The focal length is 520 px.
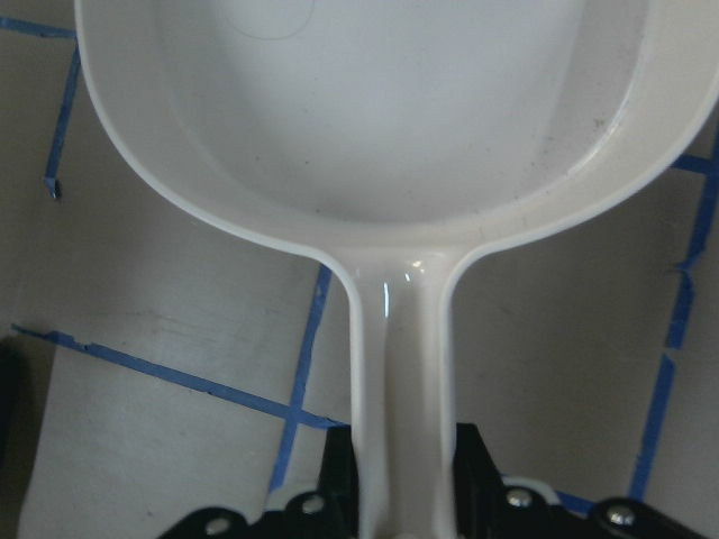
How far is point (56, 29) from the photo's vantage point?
365 mm

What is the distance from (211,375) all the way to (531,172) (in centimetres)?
25.6

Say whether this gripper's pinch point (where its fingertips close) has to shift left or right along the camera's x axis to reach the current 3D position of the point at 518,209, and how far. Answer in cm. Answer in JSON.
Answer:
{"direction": "right", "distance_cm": 4.2}

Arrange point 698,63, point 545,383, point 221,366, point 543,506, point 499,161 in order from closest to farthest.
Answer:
point 543,506 → point 698,63 → point 499,161 → point 545,383 → point 221,366

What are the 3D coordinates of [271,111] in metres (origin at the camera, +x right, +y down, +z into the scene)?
(-0.036, -0.063, 0.207)

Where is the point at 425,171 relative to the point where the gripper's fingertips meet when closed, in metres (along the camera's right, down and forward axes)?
(0.013, -0.095, 0.041)

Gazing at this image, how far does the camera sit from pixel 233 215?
0.169 m

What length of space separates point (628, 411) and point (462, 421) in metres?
0.099

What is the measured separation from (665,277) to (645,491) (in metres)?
0.130

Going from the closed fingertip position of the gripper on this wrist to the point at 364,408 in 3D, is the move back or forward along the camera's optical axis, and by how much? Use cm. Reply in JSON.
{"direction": "back", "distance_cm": 2.1}

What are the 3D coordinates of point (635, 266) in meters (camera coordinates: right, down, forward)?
(0.163, -0.002, 0.311)

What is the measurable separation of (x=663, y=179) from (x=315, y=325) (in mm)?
230

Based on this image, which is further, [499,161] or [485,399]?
[485,399]

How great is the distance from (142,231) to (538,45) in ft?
0.914

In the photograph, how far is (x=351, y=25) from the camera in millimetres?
208

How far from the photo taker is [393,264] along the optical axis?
0.150m

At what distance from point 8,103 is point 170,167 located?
0.933ft

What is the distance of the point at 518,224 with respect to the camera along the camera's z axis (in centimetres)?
16.5

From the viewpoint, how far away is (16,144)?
0.373 metres

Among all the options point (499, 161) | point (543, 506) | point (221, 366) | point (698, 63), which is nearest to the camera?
point (543, 506)

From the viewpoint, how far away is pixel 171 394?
0.361 m

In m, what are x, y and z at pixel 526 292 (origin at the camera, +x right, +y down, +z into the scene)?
(0.101, 0.014, 0.321)

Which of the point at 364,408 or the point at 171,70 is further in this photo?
the point at 171,70

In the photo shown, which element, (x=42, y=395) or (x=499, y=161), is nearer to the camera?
(x=499, y=161)

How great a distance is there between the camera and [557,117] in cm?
19.3

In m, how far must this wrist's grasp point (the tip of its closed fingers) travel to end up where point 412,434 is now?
0.026

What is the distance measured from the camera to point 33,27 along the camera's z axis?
367 millimetres
